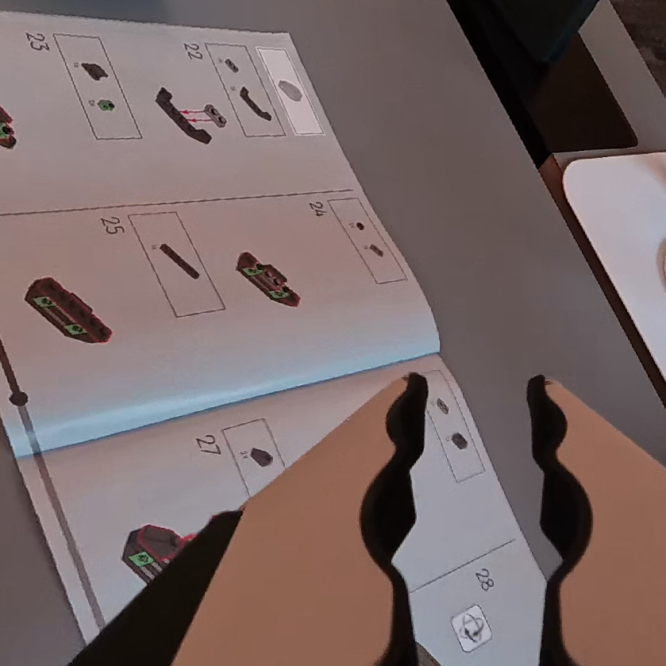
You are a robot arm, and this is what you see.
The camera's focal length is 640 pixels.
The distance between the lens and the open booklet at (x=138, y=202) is 31.0 centimeters.
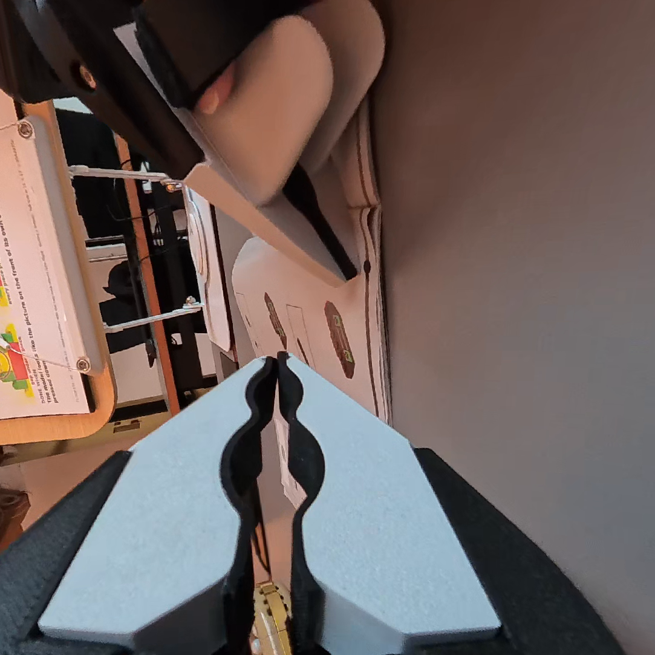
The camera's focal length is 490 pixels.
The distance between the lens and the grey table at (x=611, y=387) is 9.9 centimeters.
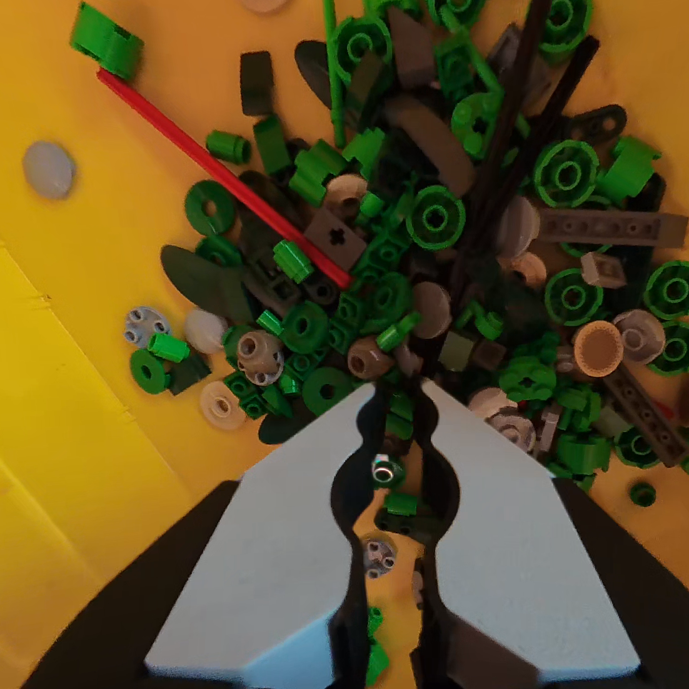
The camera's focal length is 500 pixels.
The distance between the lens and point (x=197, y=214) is 17.0 centimeters.
